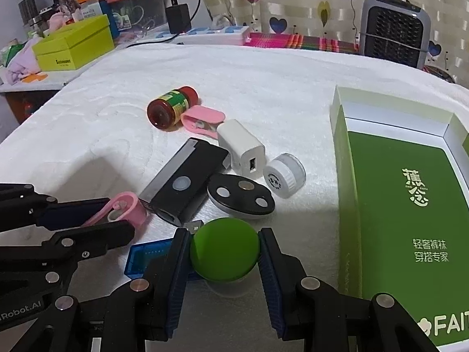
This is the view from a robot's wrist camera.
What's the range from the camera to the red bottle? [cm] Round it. 23
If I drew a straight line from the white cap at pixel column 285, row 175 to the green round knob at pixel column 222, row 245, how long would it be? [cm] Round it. 7
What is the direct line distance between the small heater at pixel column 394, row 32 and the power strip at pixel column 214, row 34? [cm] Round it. 34
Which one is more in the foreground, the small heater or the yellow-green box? small heater
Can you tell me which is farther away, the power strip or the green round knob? power strip
